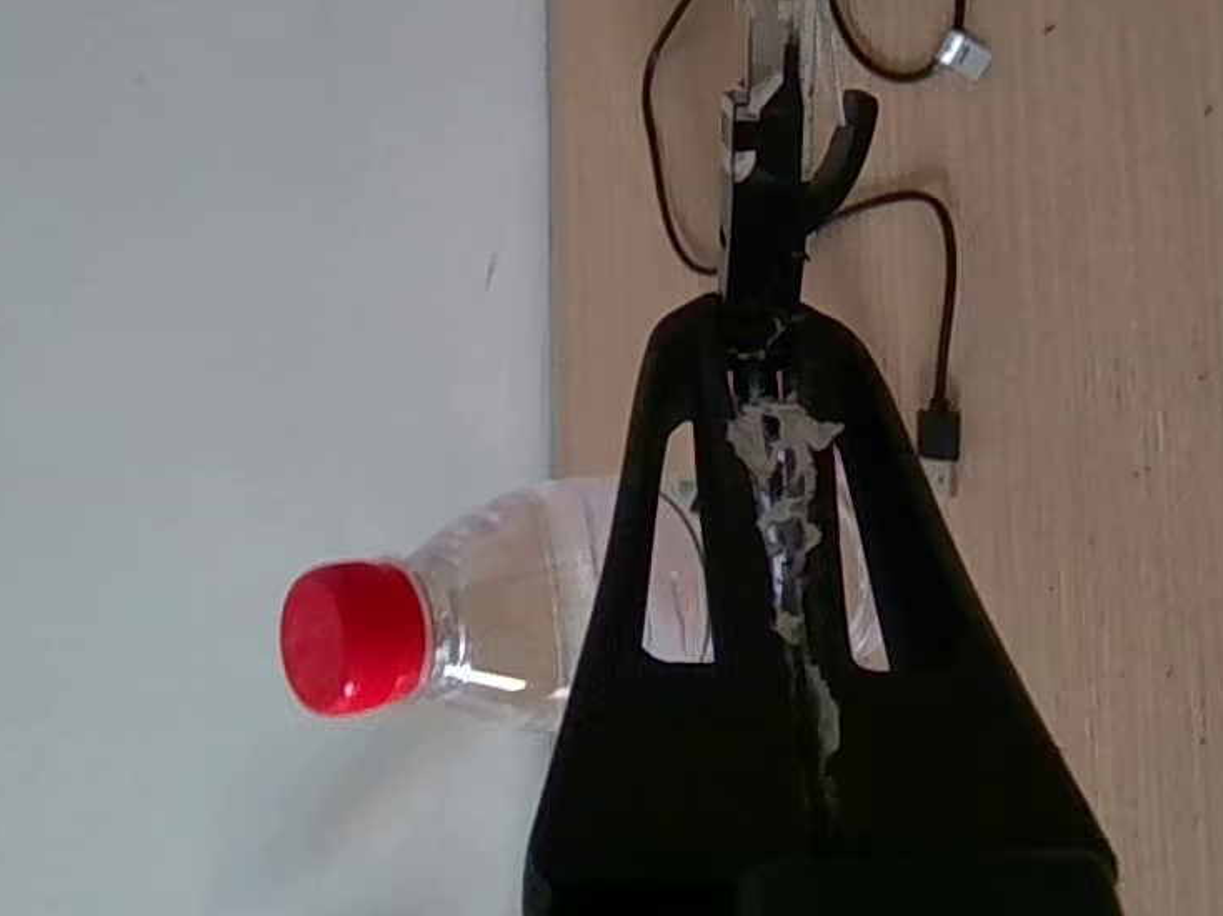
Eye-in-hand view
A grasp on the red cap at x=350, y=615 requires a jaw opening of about 31 millimeters.
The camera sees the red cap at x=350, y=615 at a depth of 233 millimeters.
